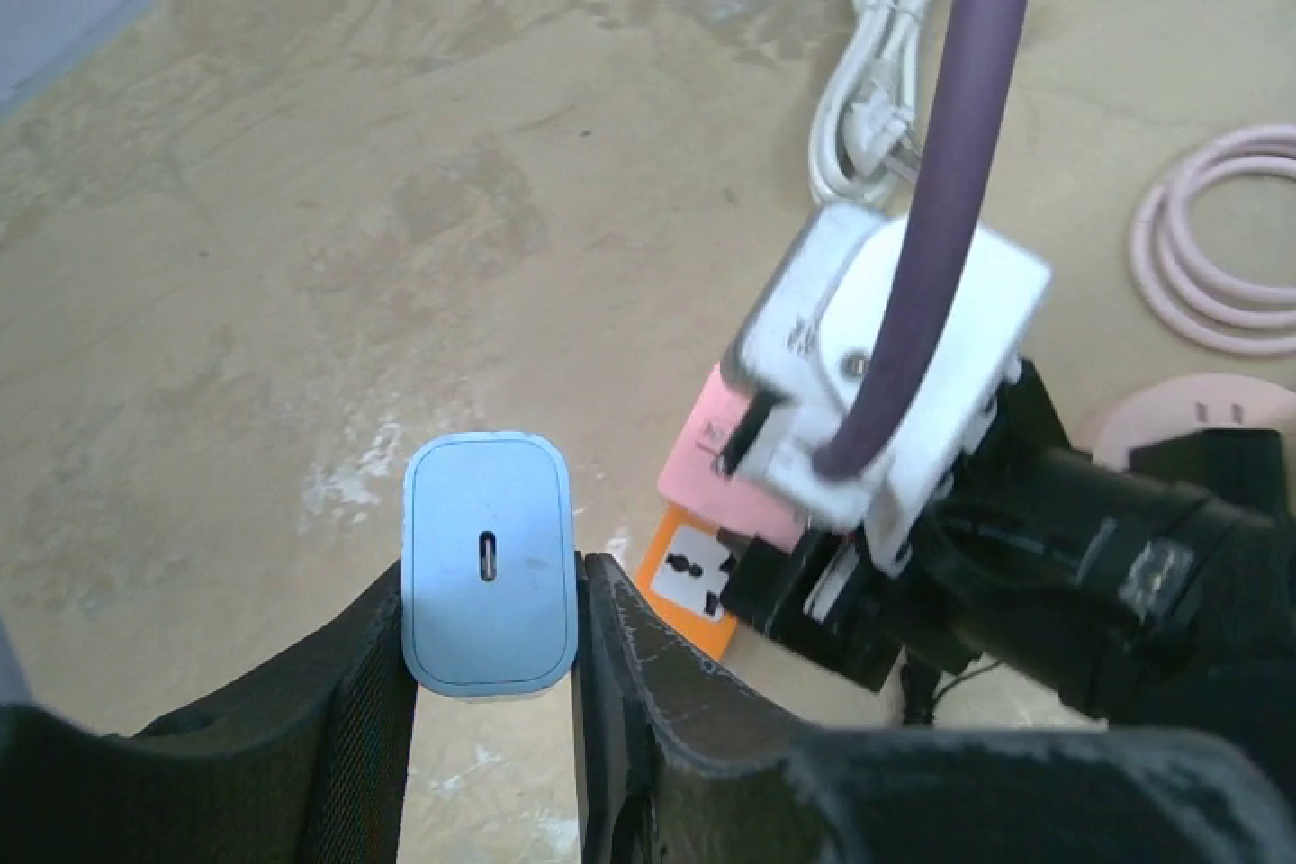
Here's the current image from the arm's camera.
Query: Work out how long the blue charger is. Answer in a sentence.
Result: Tip to tip, the blue charger measures about 4.1 centimetres.
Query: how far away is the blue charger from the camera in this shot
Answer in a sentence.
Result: The distance between the lens and the blue charger is 12.3 centimetres.
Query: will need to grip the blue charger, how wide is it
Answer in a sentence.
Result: The blue charger is approximately 2.7 centimetres in width.
